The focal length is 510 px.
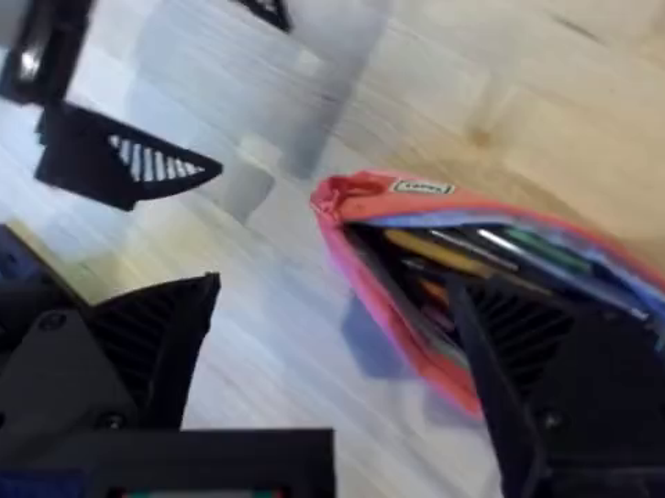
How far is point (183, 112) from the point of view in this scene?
419 mm

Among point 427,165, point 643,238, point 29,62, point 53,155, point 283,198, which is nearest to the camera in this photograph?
point 29,62

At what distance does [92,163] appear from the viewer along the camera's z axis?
0.279 m

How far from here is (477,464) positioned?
1.115 ft

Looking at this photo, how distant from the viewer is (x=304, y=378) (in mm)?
383

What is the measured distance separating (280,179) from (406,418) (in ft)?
0.649

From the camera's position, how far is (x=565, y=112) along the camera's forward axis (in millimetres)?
317

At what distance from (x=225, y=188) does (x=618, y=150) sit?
27.8 centimetres

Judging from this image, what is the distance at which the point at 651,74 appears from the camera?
30.1cm

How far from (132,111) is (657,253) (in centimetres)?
40.9

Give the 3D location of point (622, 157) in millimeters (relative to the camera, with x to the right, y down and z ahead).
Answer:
(175, -56, 307)

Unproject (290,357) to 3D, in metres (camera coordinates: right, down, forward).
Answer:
(-0.032, 0.083, 0.387)

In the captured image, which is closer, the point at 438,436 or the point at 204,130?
the point at 438,436

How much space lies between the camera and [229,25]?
1.321 feet

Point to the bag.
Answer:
(395, 302)

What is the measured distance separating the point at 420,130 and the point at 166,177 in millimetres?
172

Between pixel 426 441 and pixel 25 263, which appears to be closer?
pixel 426 441

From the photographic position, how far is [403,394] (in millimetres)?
357
